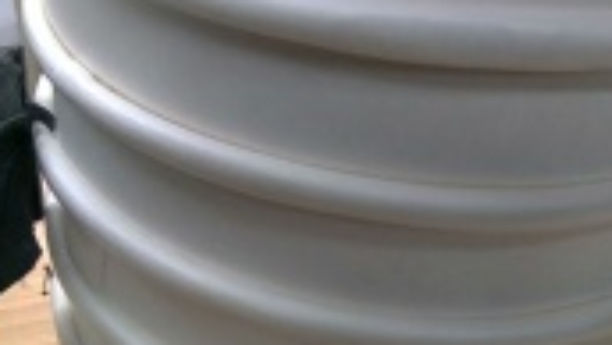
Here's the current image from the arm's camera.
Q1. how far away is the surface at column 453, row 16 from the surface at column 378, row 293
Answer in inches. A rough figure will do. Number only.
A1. 1

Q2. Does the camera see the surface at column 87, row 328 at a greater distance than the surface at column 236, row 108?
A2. yes

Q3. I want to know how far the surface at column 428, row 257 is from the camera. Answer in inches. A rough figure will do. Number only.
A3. 2

